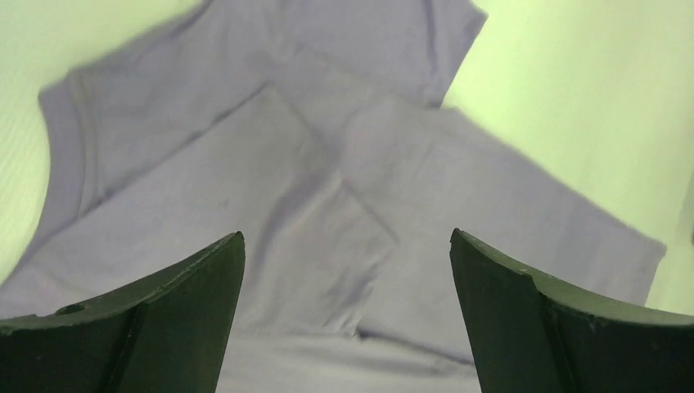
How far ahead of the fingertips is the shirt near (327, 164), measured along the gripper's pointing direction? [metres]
Around 0.122 m to go.
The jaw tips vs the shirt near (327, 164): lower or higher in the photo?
The jaw tips are lower in the photo.
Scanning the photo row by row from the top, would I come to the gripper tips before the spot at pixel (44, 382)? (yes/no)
Yes.
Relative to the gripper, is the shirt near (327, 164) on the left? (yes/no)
yes
